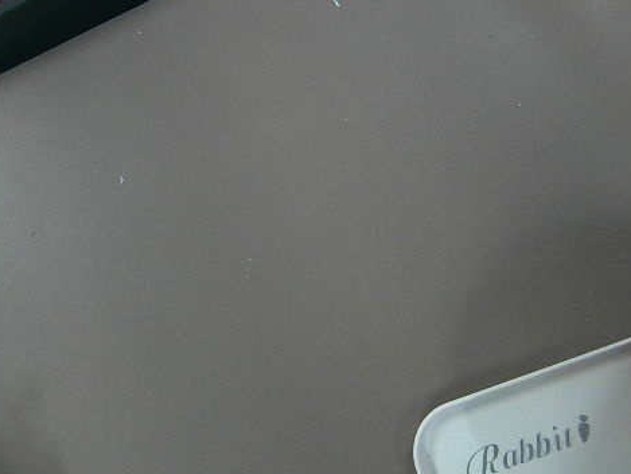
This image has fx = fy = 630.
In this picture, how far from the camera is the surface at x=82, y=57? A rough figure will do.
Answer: 505 millimeters.
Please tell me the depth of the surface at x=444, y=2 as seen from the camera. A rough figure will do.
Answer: 479 millimeters.
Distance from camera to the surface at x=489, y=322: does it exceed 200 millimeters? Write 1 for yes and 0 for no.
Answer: 1
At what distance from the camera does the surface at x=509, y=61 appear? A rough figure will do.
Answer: 466 millimeters.
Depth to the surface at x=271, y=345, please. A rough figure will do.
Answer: 452 millimeters.
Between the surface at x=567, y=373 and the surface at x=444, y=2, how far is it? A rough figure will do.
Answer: 283 millimeters.
